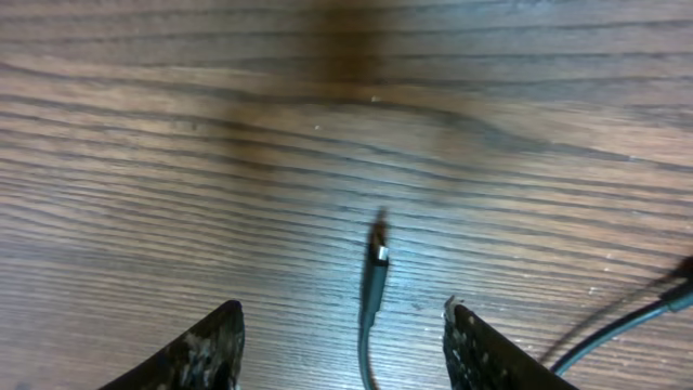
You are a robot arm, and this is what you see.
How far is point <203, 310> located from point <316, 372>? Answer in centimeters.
Just about 6 centimeters.
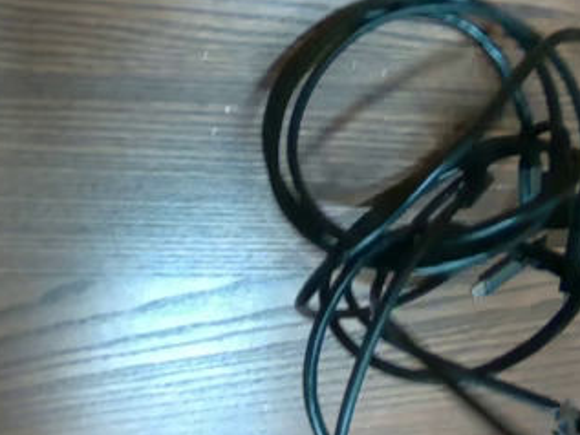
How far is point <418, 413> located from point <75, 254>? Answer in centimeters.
Just about 20 centimeters.
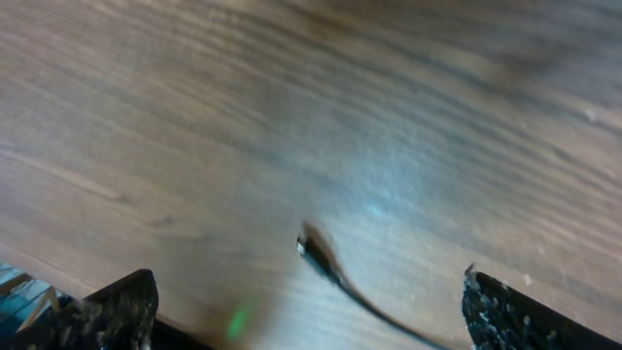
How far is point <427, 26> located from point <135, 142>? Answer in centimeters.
Just about 17 centimeters.
